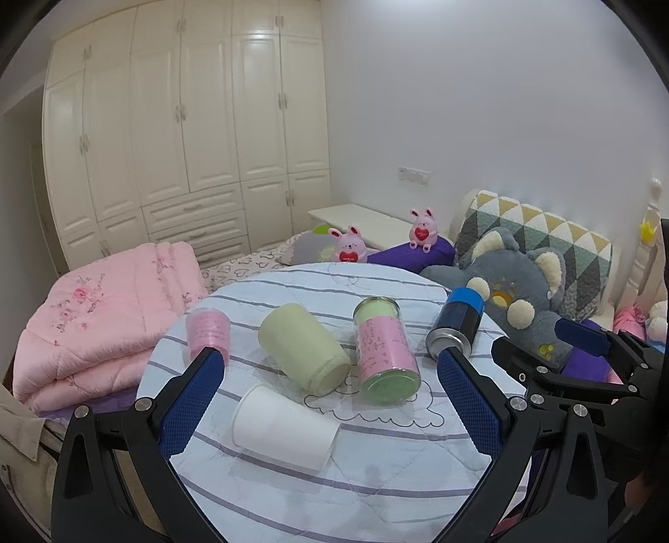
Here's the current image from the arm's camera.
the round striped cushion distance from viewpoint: 18 cm
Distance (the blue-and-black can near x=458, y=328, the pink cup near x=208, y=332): 32 cm
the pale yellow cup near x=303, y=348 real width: 7 cm
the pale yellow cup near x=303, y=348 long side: 12 cm
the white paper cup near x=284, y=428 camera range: 19 cm
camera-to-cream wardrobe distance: 141 cm
